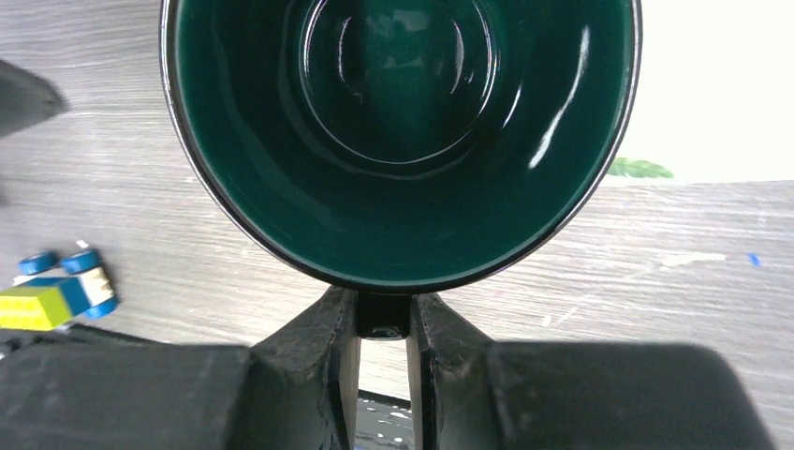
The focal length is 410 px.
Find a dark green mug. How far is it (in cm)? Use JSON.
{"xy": [401, 127], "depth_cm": 14.8}
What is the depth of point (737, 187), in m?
0.205
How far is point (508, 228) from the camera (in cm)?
9.6
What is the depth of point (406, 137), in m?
0.148
